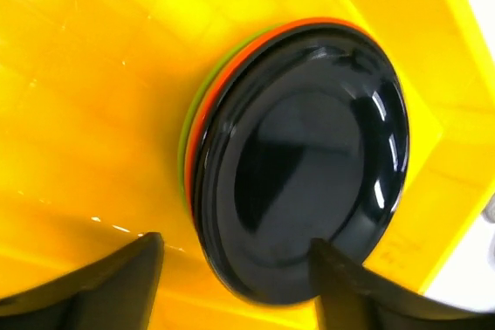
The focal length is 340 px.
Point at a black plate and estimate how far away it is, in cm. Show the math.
Location: (304, 163)
Edges: (269, 303), (333, 23)
Span in pixels = √((333 − 269)² + (303 − 23)²) = 287 px
Real span ≈ 14.8 cm
Depth = focal length × real span ÷ span in pixels = 340 × 14.8 ÷ 287 = 17.5 cm
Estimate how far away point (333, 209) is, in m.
0.204
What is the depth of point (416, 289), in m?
0.273
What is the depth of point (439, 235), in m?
0.275
